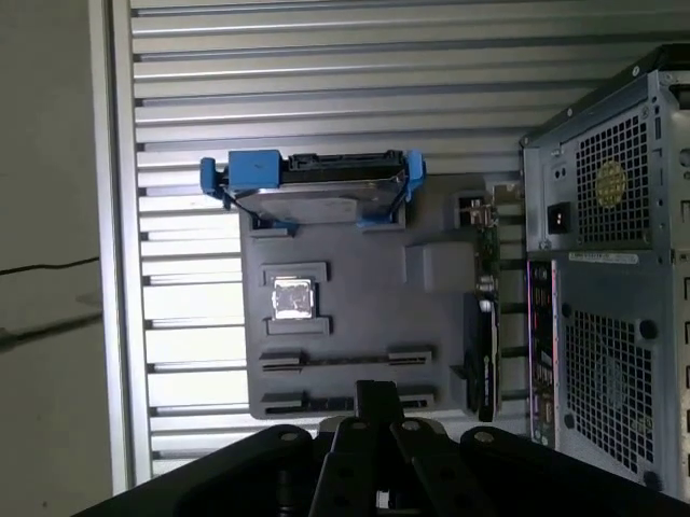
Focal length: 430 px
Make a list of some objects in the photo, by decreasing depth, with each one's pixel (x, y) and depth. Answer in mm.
1. gray plastic tray: [389, 304]; 372 mm
2. silver CPU chip: [292, 297]; 361 mm
3. computer case: [607, 179]; 278 mm

